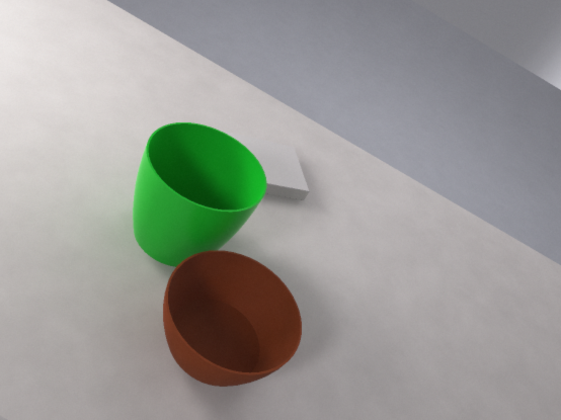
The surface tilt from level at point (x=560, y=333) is 0°.
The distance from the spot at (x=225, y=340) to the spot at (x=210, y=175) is 22cm.
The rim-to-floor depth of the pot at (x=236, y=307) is 6cm.
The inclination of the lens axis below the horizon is 38°.
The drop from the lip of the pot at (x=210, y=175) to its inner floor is 13cm.
